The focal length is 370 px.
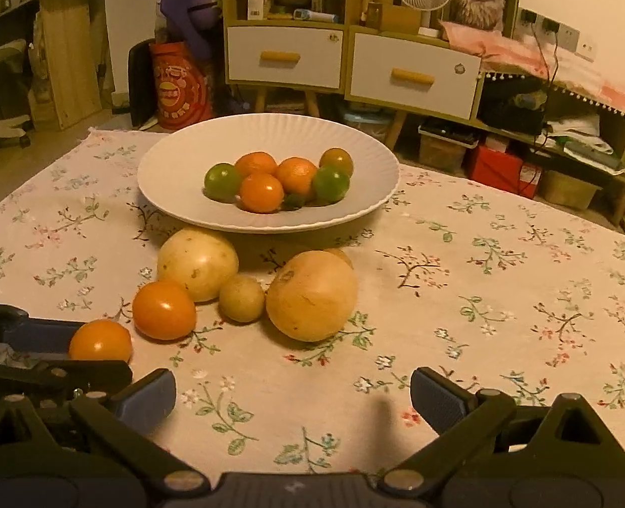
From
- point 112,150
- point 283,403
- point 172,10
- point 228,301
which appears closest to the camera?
point 283,403

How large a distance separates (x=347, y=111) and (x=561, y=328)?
1039 mm

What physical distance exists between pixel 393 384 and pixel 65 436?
155 mm

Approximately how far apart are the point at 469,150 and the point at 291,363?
3.639 ft

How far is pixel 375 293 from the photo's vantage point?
0.231 m

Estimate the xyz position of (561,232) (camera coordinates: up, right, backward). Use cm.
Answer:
(2.7, 25.0, -31.5)

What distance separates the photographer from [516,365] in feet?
0.629

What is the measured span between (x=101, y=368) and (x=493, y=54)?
1.102 metres

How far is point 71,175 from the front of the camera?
1.128 ft

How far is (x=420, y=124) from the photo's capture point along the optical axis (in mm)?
1093

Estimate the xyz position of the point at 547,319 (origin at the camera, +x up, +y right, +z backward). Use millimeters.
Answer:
(-42, 165, -221)

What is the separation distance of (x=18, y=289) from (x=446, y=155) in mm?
1144

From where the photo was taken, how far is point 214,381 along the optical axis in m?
0.182

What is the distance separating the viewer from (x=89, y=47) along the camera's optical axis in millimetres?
1386

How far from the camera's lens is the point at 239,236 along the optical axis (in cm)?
27.1

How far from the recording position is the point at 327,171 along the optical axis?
0.272m

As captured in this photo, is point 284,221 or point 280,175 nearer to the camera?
point 284,221

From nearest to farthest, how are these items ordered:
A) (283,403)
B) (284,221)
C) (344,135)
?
(283,403) → (284,221) → (344,135)

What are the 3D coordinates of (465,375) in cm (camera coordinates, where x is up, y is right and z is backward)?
(-6.5, 8.5, -18.5)

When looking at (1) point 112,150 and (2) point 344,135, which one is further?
(1) point 112,150

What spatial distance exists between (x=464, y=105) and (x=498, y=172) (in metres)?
0.234

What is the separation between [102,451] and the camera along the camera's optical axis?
5.7 centimetres

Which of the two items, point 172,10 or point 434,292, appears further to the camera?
point 172,10
